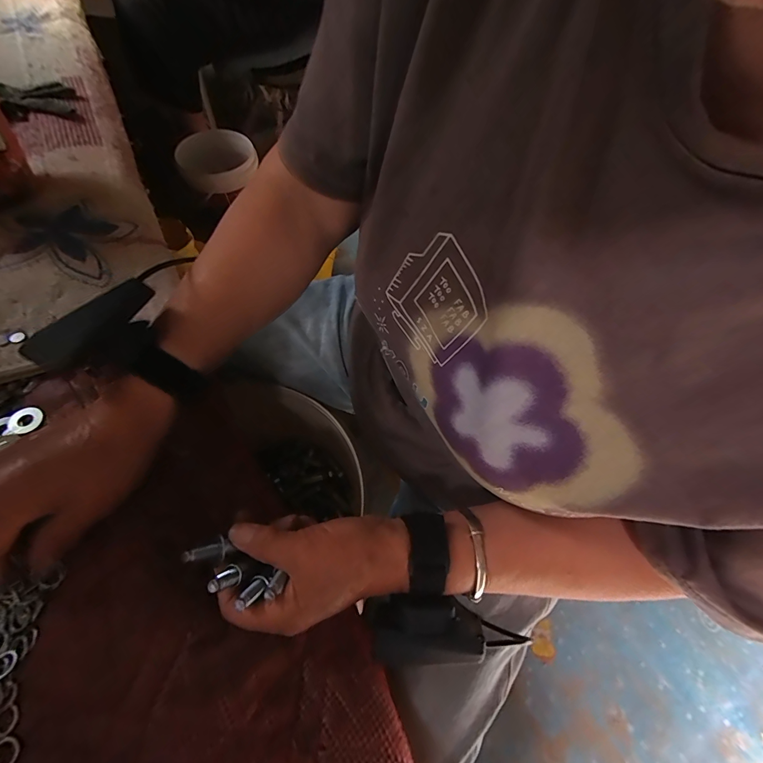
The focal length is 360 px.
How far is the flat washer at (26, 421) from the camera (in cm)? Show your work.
Edges: (1, 432), (44, 417)
True size ≈ 3.5 cm
Size in pixels = √((44 − 1)² + (432 − 417)²) = 46 px
Distance from the camera = focal length × true size / size in pixels = 360 × 3.5 / 46 = 27.4 cm
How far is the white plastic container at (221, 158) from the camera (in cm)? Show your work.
Edges: (175, 160), (258, 160)
True size ≈ 23.6 cm
Size in pixels = 258 − 175 = 83 px
Distance from the camera = focal length × true size / size in pixels = 360 × 23.6 / 83 = 102.4 cm
